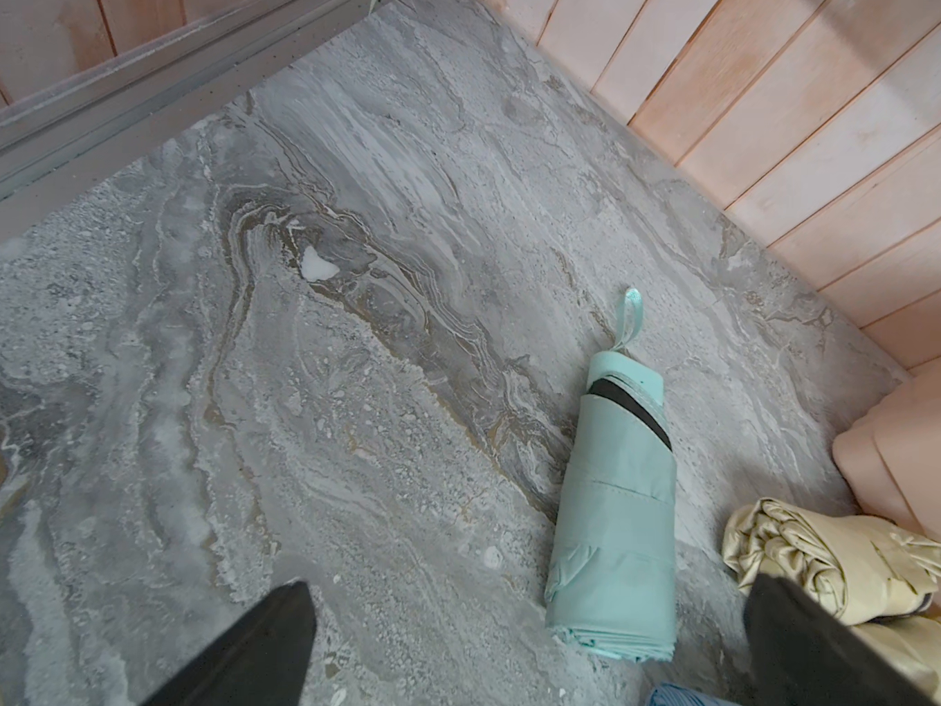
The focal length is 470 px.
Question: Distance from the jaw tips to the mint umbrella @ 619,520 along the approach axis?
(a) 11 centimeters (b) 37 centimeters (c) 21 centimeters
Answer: a

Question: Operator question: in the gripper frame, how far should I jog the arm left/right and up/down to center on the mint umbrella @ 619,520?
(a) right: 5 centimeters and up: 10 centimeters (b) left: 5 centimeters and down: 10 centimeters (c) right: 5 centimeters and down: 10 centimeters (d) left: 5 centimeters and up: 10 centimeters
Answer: c

